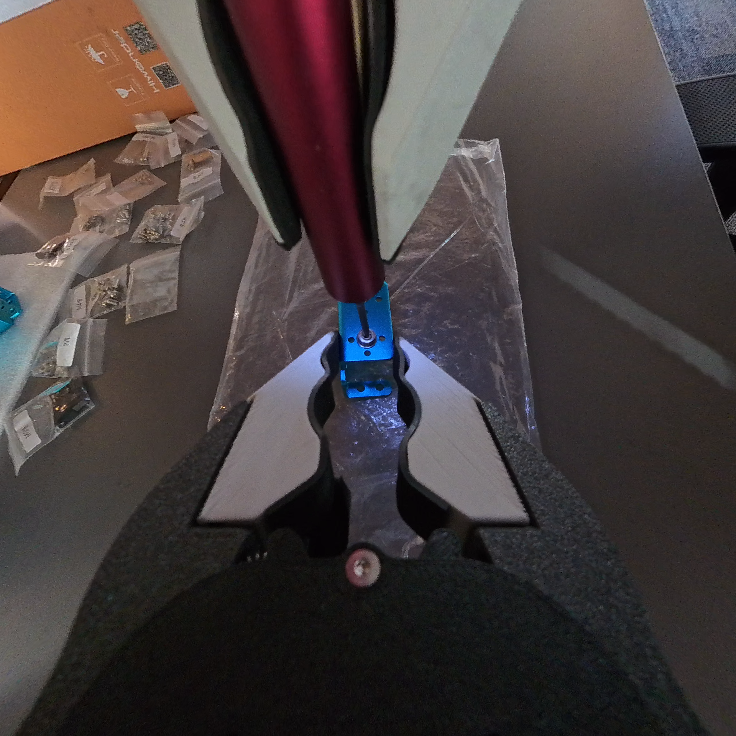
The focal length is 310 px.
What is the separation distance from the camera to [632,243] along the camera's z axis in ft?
0.556

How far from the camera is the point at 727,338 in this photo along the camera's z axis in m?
0.145

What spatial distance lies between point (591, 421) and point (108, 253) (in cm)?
34.8

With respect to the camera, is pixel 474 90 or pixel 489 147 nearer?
pixel 474 90

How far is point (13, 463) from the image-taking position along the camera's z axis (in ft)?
0.637

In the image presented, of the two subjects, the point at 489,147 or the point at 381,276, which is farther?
the point at 489,147

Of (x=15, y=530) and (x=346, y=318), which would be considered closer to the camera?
(x=346, y=318)

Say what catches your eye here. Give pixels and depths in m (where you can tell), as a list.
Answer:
- orange cardboard box (59,79): 0.260 m
- clear plastic bag (458,303)
- dark grey table (597,199): 0.183 m
- blue perforated bracket (365,360): 0.133 m

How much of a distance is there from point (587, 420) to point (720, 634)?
8.2cm

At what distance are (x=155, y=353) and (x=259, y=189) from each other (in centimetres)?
18.4

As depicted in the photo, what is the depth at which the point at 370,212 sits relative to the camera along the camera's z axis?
0.221ft

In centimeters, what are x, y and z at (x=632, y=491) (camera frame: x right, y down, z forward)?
(11.2, 5.2, 13.1)

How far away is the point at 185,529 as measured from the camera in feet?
0.199

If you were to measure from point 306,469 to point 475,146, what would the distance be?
24.5 centimetres

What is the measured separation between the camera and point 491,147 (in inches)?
8.33

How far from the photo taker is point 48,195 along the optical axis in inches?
11.21

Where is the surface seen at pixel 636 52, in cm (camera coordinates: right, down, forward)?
(19.0, -22.3, 21.8)

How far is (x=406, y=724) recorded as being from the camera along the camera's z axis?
0.037m
